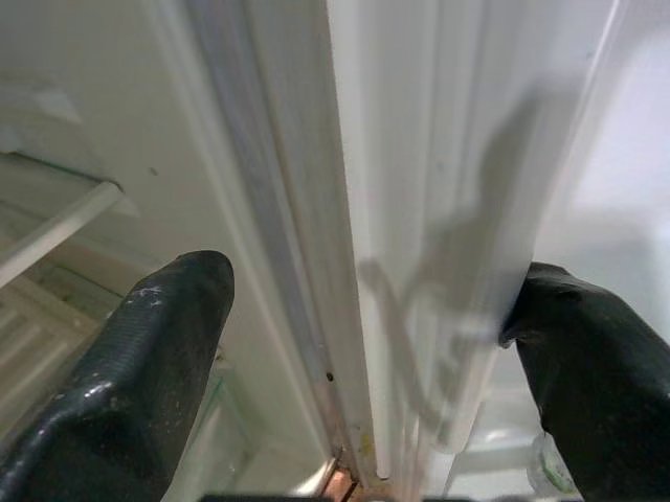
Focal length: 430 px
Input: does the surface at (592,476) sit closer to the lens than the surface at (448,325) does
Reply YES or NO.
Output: YES
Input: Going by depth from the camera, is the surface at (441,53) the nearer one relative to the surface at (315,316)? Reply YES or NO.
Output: YES
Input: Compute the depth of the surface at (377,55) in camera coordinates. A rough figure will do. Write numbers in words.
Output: three inches
